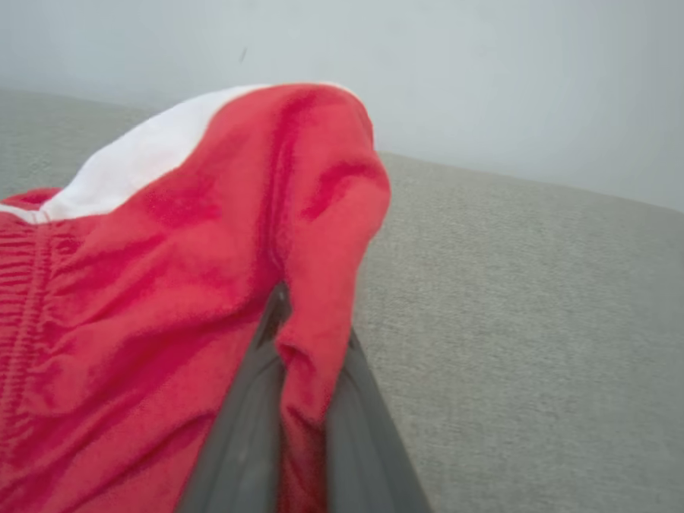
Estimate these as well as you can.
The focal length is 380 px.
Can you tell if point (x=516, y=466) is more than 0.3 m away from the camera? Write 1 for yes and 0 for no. 0
